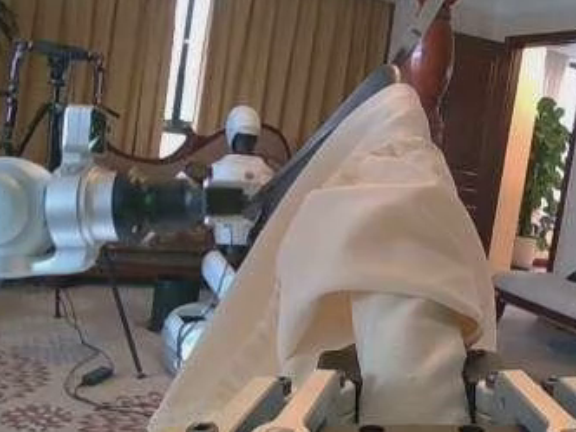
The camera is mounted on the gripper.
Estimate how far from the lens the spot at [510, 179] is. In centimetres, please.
Approximately 569.0 cm

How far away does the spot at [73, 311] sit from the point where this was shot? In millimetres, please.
Approximately 3586 mm

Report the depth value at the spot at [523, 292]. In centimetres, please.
Approximately 401.5 cm

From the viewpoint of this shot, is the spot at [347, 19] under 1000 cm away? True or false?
True

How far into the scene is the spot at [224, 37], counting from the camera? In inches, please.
Approximately 209.8 in

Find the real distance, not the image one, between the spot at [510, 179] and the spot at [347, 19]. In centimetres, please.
Approximately 194.8 cm

